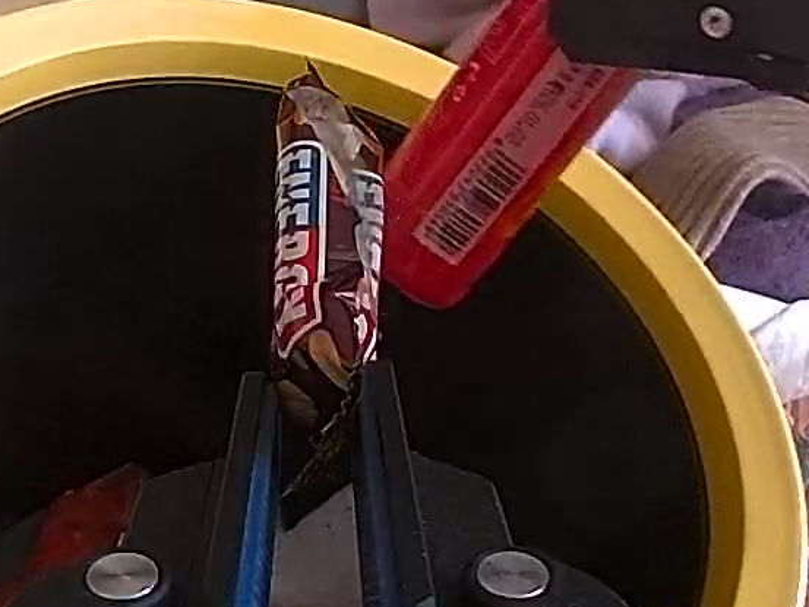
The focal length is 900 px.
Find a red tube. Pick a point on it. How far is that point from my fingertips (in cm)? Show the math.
Where the fingertips would meet: pixel (302, 426), depth ~ 13.1 cm
Red tube: pixel (521, 108), depth ~ 19.2 cm
Forward = object depth - fingertip depth = 19.2 - 13.1 = 6.1 cm
Right of the fingertips ~ 4.7 cm
Down from the fingertips ~ -5.3 cm
Distance = sqrt(forward**2 + right**2 + down**2) = sqrt(6.1**2 + 4.7**2 + (-5.3)**2) = 9.3 cm
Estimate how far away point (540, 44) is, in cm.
18.4
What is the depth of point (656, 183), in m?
0.510
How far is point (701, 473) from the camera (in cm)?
23.4
